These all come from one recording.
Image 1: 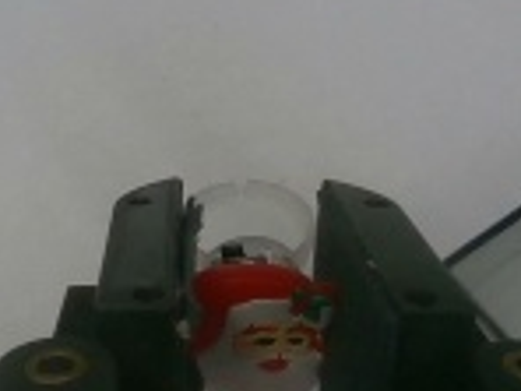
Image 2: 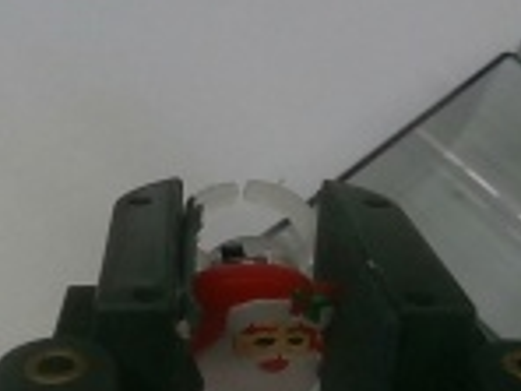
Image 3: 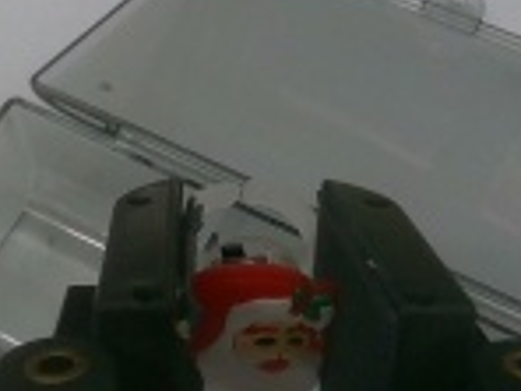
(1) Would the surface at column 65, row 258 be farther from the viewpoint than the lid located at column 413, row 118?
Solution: no
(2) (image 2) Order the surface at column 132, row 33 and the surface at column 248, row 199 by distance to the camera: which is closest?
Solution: It looks like the surface at column 248, row 199 is nearer.
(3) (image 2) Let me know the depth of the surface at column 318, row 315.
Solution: It's roughly 9 centimetres from the lens.
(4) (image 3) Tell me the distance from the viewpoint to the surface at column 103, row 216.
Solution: Estimated at 23 centimetres.
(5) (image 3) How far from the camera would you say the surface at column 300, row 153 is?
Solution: I'd estimate 25 centimetres.
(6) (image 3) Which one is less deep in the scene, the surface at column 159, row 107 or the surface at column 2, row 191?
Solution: The surface at column 2, row 191, it seems.
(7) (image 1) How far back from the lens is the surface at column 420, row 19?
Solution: Roughly 24 centimetres.
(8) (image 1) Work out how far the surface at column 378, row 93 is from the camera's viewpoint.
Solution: Approximately 23 centimetres.
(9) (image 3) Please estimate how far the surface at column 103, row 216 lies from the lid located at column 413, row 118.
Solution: It comes to 11 centimetres.
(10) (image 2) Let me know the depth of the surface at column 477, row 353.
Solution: I'd estimate 7 centimetres.
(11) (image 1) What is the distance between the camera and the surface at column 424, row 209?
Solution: The camera is 21 centimetres from the surface at column 424, row 209.
